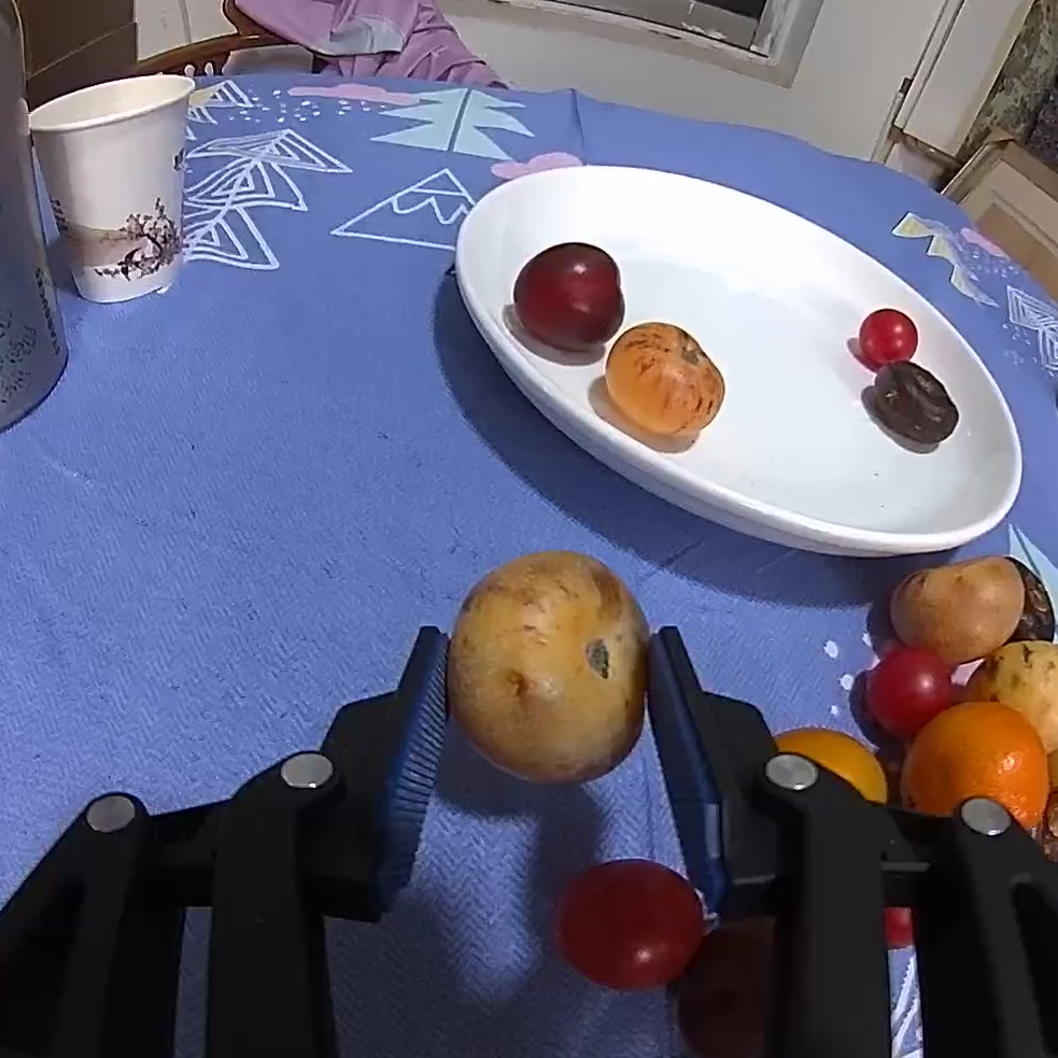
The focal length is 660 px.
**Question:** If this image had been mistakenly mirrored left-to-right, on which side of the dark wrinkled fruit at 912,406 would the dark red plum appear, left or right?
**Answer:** right

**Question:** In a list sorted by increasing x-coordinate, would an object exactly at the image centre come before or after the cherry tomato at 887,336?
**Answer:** before

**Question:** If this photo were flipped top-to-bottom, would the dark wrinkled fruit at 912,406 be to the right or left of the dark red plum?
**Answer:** right

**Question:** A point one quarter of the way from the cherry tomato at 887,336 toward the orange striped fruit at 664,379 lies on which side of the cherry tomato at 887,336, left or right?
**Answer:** left

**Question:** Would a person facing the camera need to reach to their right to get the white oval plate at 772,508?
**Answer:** no

